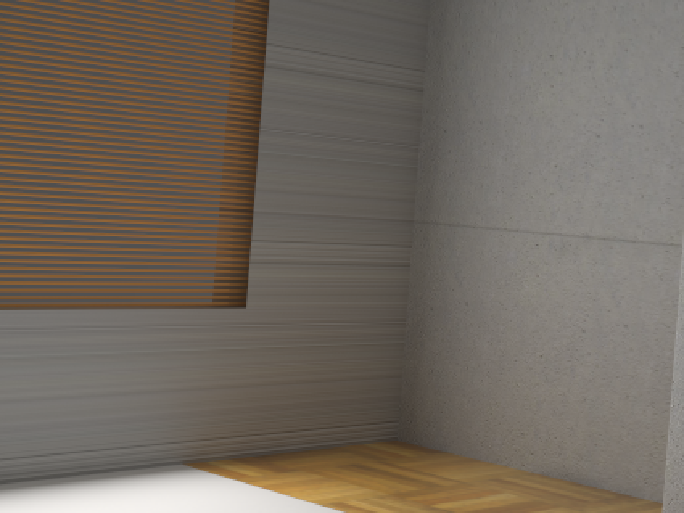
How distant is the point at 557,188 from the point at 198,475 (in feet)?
6.75

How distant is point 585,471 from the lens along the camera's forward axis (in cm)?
633

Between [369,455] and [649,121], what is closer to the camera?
[649,121]

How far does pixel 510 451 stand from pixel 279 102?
1928 mm

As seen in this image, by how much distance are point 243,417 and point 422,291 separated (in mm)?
1194

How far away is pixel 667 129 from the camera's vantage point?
607 cm

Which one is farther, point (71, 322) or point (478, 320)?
point (478, 320)

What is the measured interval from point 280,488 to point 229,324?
2.67ft

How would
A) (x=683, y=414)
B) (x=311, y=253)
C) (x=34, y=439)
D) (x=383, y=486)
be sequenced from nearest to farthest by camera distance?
(x=683, y=414)
(x=34, y=439)
(x=383, y=486)
(x=311, y=253)

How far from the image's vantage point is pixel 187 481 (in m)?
5.75

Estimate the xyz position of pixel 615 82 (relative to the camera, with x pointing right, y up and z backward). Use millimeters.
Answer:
(1204, 766, -6249)

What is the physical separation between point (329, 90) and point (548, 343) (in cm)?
152

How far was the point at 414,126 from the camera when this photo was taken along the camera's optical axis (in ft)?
22.9

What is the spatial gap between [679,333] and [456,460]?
77.4 inches

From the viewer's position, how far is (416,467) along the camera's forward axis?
6439 millimetres

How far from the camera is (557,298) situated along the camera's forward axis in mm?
6444

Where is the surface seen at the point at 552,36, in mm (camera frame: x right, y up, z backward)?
(965, 1010, -6484)

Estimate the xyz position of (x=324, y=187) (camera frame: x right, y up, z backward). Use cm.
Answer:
(-8, 32, -657)

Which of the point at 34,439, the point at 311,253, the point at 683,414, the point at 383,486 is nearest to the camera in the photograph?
the point at 683,414

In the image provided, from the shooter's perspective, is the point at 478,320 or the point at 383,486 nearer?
the point at 383,486

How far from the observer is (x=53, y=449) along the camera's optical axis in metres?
5.60

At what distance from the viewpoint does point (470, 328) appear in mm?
6784

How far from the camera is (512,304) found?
662cm
